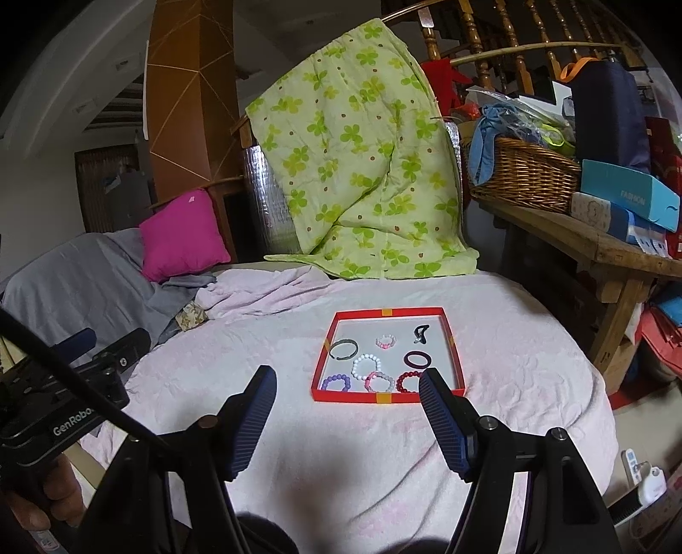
> Distance of pixel 355,210 from the lens?
It's roughly 105 cm from the lens.
> At what distance from the camera does pixel 488,390 appear?
41 cm or so.
> I want to know how far pixel 393,340 is from the camera.
Somewhere near 56 cm.
